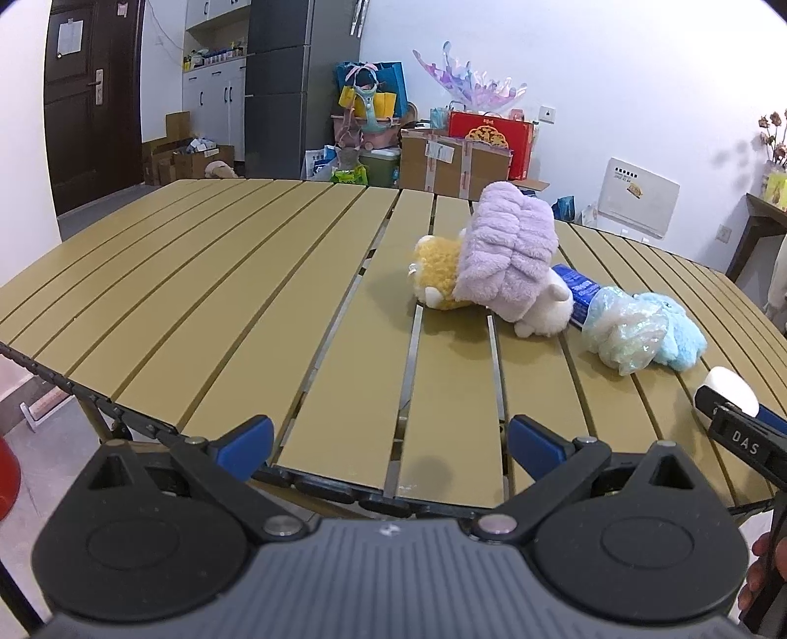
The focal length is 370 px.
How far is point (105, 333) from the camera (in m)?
0.22
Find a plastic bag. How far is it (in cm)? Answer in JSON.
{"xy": [622, 332], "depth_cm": 22.0}
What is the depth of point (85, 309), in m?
0.25
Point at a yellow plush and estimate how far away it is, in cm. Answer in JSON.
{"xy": [437, 275], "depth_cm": 25.8}
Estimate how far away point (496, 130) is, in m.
1.42
